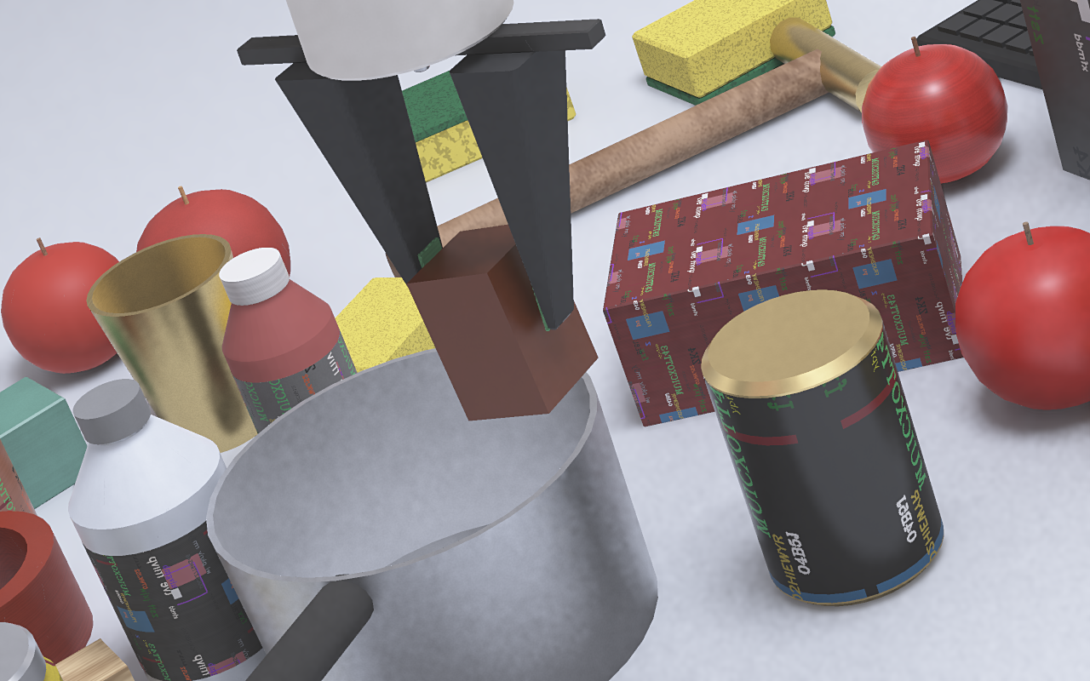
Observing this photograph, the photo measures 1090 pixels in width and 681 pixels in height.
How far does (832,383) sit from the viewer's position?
3.493ft

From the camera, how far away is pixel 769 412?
3.514 feet

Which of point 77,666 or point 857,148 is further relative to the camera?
point 857,148

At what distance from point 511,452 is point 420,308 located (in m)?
0.368

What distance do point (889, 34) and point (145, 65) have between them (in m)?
0.583

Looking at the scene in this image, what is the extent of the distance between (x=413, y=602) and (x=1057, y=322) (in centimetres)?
29.4

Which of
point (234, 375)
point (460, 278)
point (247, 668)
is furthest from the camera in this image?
point (234, 375)

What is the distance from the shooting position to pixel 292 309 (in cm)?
128.8

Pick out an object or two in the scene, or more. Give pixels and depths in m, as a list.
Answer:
- can (823, 447): 1.076 m
- box (777, 250): 1.253 m

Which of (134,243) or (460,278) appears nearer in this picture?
(460,278)

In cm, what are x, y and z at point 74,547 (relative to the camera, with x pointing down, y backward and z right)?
(10.2, -136.0, -23.1)

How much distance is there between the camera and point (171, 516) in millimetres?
1158

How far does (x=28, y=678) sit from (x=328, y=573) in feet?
0.583

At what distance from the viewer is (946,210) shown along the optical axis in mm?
1311

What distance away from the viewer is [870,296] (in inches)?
48.83

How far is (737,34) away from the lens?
156.6 cm

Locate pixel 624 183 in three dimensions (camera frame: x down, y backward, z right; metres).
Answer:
(-0.085, -1.500, 0.043)

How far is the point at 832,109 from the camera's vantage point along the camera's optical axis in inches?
59.70
